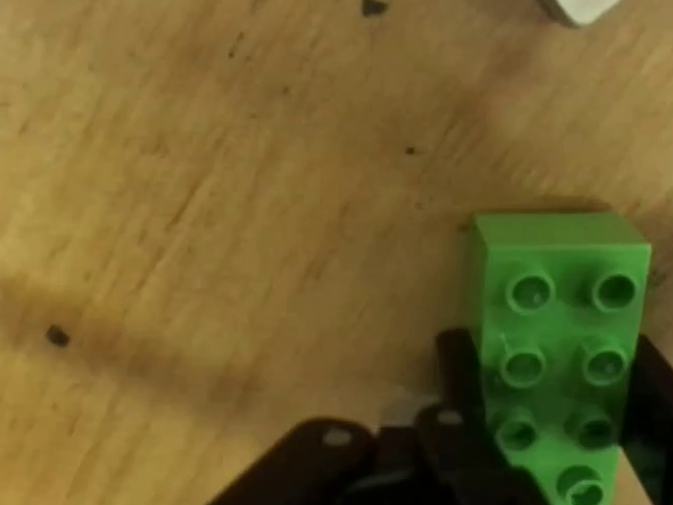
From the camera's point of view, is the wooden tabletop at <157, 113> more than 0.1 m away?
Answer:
yes
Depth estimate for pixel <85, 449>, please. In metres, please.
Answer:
0.174 m
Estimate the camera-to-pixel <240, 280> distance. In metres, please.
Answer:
0.158 m
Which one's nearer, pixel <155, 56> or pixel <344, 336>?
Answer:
pixel <155, 56>
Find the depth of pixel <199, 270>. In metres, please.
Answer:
0.157 m
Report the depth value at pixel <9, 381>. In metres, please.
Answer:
0.166 m
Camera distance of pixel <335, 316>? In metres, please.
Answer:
0.162 m
